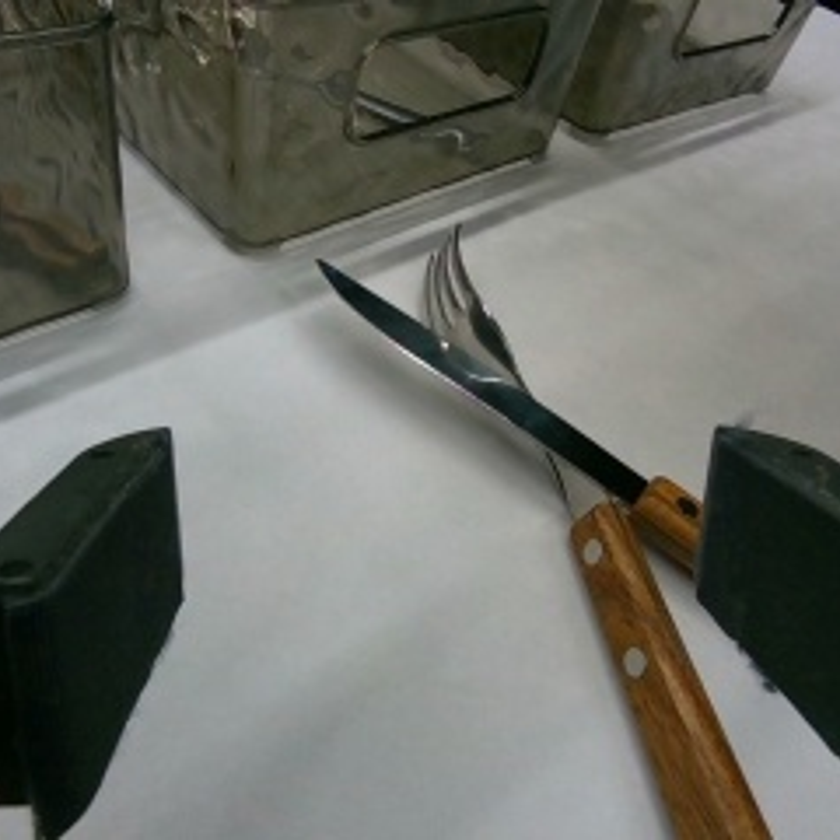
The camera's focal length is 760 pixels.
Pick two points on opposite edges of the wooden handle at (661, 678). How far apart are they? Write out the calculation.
Real size: about 1.4 cm
Edges: (628, 693), (692, 666)
Size in the image = sqrt((692 - 628)^2 + (693 - 666)^2) = 69 px
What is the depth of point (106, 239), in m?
0.199
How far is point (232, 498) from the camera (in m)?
0.178
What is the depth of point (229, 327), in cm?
21.6
